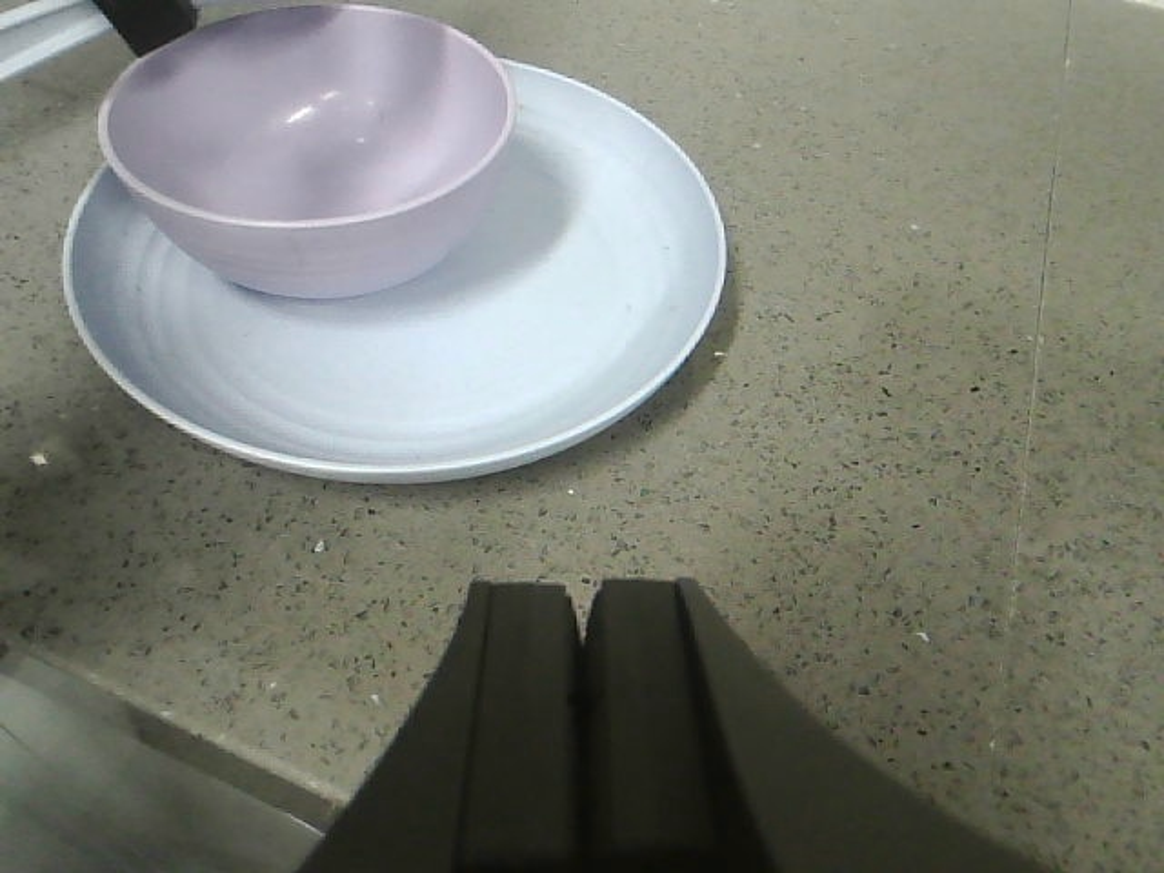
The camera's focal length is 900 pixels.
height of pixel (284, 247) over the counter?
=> approximately 5.0 cm
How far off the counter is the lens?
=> approximately 23.0 cm
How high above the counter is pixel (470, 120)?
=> approximately 3.9 cm
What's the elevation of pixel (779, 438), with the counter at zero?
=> approximately 0.0 cm
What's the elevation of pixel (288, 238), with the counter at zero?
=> approximately 5.4 cm
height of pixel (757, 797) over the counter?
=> approximately 16.0 cm
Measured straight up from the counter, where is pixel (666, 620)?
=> approximately 13.8 cm
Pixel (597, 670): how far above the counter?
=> approximately 14.3 cm
